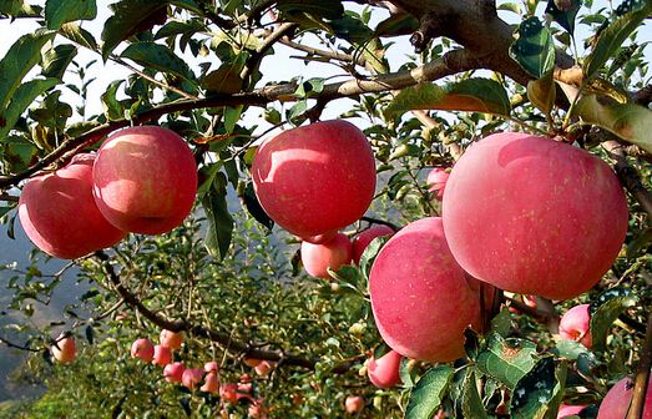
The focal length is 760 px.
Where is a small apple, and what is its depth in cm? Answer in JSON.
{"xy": [145, 180], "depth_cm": 54.6}
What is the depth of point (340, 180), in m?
0.54
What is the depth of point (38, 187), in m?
0.60
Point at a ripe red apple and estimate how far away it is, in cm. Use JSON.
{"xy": [534, 215], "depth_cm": 38.8}
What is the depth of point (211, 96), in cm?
52.6
